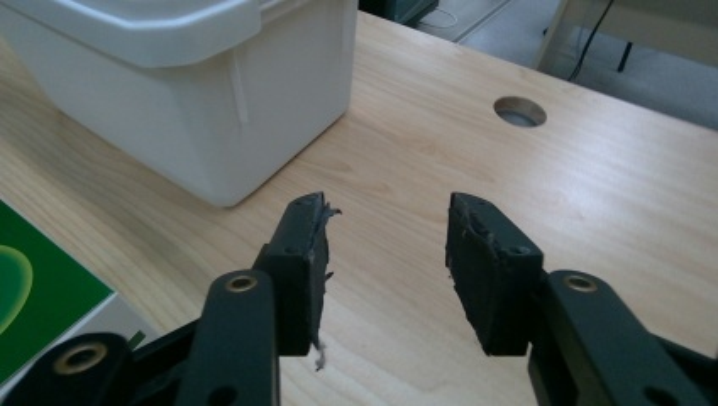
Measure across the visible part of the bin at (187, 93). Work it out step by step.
Actual size: about 23.9 cm
Edges: (53, 103), (347, 103)
Size in pixels = 347 - 53 = 294 px
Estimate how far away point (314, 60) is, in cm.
24.4
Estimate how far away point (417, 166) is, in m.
0.291
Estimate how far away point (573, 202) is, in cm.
27.3
